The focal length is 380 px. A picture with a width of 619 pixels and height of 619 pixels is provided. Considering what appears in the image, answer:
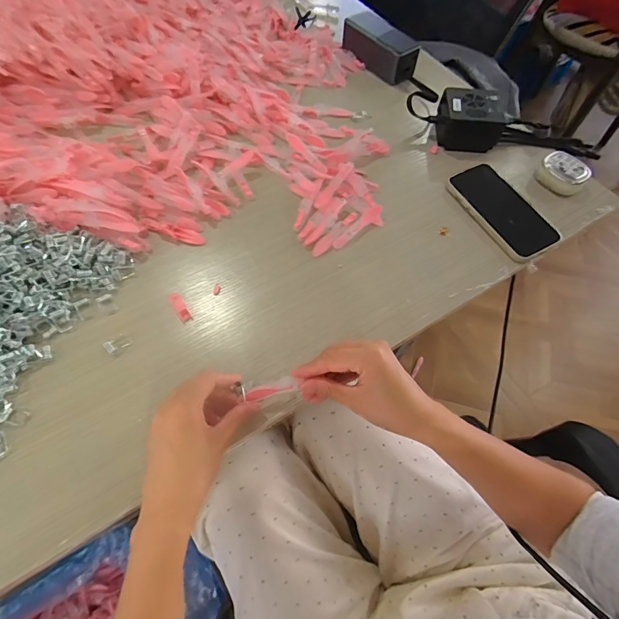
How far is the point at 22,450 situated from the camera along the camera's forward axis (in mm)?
342

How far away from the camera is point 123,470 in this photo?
338 millimetres

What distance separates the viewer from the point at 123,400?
361 millimetres

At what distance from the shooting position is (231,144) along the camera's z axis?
51.0 cm

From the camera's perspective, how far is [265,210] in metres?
0.47

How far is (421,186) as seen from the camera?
0.49 meters

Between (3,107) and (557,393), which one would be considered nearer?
(3,107)

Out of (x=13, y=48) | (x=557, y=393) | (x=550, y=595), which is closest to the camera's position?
(x=550, y=595)

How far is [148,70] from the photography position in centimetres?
52.2

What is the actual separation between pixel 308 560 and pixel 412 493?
127 mm

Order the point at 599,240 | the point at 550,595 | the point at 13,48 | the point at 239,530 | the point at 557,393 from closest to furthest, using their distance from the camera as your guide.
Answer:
the point at 239,530, the point at 550,595, the point at 13,48, the point at 557,393, the point at 599,240

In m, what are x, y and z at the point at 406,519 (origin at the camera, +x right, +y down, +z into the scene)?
(0.108, 0.233, 0.421)

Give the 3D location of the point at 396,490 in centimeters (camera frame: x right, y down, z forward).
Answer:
(9.4, 19.5, 40.9)

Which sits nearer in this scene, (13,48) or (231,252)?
(231,252)

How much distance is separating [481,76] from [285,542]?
34.73 inches

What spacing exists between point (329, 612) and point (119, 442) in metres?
0.27

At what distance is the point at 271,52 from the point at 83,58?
10.49 inches

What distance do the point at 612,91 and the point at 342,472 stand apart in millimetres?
1859

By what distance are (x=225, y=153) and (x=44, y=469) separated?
15.86 inches

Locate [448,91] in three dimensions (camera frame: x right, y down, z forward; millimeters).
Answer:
(190, -296, 501)

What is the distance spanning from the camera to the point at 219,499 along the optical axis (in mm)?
362

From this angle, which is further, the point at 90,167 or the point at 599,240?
the point at 599,240

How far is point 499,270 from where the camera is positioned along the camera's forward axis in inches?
17.03
